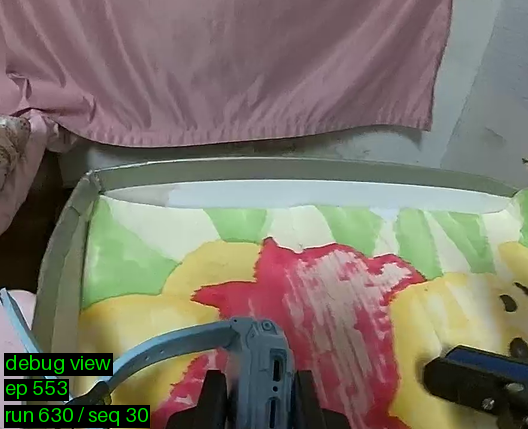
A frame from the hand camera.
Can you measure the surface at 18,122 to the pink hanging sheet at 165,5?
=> 47.6cm.
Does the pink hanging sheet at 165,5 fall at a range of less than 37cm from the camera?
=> No.
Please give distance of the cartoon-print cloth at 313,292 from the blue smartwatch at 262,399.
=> 9.6cm.
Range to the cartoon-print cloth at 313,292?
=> 18.7cm.
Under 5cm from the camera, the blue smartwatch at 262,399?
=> No.
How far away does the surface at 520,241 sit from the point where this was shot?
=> 26.2cm.
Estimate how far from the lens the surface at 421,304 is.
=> 19.3cm.
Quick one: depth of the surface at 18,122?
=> 69.6cm.
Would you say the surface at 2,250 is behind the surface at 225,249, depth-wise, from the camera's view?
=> Yes.
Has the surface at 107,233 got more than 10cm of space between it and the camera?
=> Yes.
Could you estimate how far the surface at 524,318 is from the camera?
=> 19.6cm.
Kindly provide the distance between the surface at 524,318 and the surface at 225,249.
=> 20.3cm.
